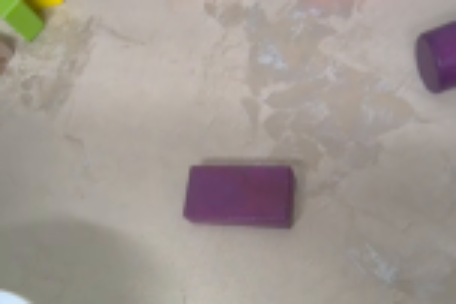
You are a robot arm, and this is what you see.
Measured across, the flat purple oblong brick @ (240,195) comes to 0.031 metres.
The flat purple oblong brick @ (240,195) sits 0.227 metres from the camera.
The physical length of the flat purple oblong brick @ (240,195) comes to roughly 0.060 metres.
